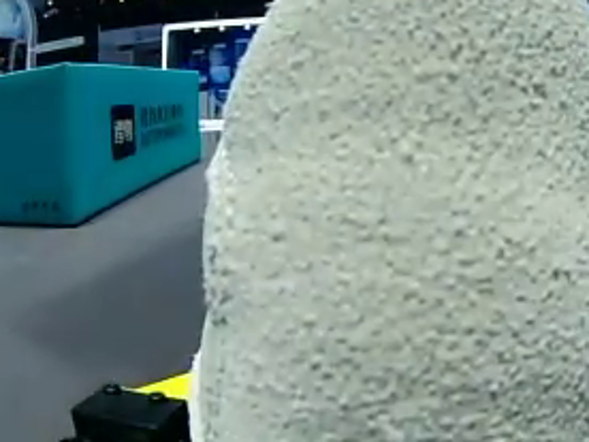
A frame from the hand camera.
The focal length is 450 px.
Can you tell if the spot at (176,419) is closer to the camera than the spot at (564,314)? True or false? False.
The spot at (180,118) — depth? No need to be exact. Close to 0.62m.
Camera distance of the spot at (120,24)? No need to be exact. Approximately 4.69m.
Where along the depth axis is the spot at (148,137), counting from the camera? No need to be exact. It's 0.52m away.
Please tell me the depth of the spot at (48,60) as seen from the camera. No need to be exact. It's 4.78m away.
